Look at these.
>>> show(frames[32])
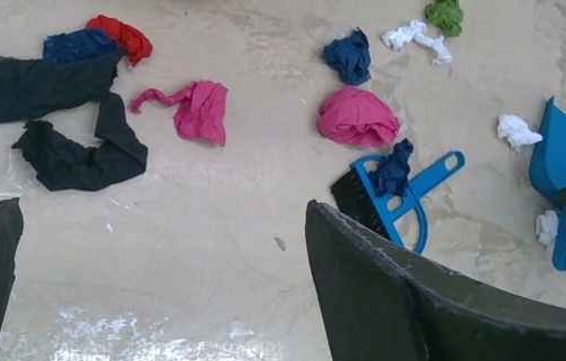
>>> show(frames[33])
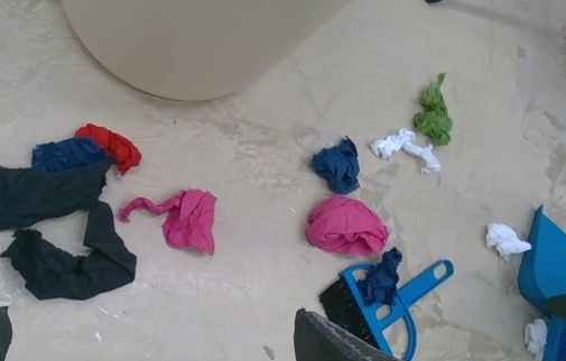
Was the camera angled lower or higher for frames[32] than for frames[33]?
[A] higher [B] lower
B

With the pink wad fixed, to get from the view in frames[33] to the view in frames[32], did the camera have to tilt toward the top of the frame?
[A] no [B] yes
A

